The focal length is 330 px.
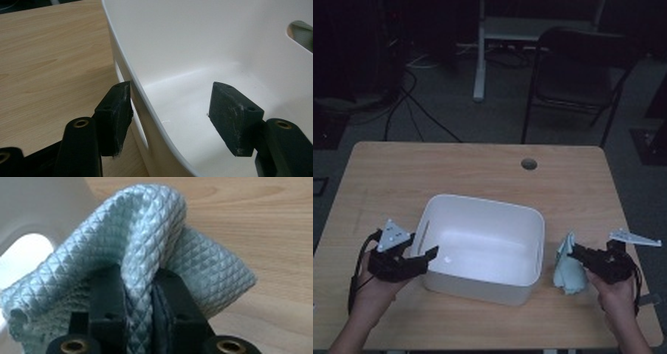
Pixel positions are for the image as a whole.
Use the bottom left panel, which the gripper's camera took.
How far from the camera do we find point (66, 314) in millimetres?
96

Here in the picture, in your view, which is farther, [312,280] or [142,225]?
[312,280]

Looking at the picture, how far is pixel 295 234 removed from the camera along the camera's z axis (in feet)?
0.76

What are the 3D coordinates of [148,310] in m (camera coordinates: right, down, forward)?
(-0.002, 0.013, 0.093)

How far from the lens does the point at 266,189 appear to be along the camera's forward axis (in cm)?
26.9

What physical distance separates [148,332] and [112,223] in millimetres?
34

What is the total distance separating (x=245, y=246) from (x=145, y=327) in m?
0.17

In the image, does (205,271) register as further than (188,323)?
Yes

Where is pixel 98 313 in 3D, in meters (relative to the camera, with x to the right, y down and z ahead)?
(-0.014, 0.011, 0.077)

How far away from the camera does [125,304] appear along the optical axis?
3.57 inches

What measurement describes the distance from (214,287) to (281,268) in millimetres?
114

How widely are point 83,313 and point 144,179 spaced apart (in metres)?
0.27

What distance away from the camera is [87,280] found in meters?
0.10

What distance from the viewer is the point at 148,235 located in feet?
0.33

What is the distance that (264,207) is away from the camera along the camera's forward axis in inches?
10.15

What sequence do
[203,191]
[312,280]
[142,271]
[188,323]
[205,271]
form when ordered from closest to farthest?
1. [188,323]
2. [142,271]
3. [205,271]
4. [312,280]
5. [203,191]

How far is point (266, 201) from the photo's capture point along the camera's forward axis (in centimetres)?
26.1
